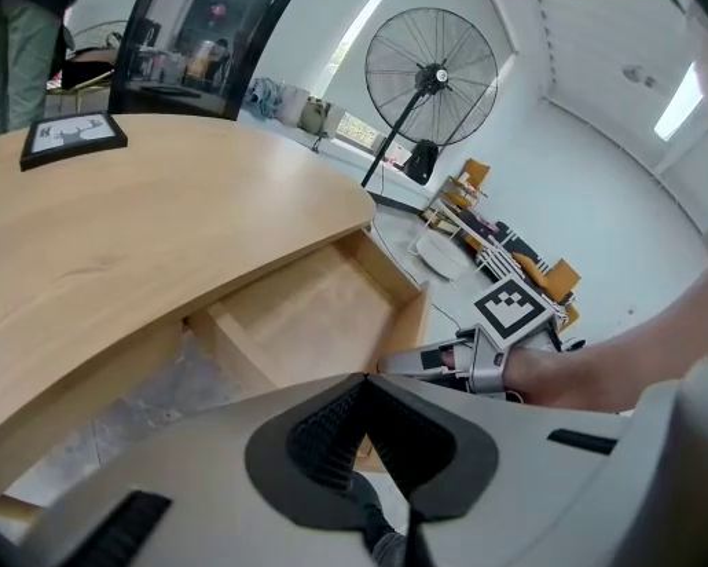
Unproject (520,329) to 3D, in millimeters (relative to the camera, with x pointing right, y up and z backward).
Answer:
(142, -42, -146)

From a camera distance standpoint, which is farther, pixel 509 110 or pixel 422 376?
pixel 509 110

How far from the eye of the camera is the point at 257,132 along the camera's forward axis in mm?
455

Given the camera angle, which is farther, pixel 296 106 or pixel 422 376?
pixel 296 106

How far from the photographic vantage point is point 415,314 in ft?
1.216

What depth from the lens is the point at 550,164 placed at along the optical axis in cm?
191.9

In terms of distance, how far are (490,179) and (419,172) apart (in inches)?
55.98

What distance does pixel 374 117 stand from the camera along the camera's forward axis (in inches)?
57.66

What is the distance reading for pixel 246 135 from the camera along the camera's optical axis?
0.398 metres

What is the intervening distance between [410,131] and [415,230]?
1.186 meters

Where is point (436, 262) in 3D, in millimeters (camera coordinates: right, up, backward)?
(601, 153, -1438)

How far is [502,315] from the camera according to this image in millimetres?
164

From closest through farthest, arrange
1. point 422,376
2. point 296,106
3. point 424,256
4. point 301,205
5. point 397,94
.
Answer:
point 422,376 < point 301,205 < point 397,94 < point 296,106 < point 424,256

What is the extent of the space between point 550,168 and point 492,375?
141.03 inches

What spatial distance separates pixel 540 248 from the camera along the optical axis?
2.266 m

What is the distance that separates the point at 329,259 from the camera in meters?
0.403

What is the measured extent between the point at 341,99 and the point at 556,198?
300.6cm

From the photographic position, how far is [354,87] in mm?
1187

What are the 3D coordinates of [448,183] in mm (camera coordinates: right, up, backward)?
(1201, 1275, -2321)

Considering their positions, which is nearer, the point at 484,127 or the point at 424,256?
the point at 424,256

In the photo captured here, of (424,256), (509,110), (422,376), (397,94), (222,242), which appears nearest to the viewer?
(222,242)

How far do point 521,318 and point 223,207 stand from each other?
1.032 ft

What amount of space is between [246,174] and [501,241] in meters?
3.328
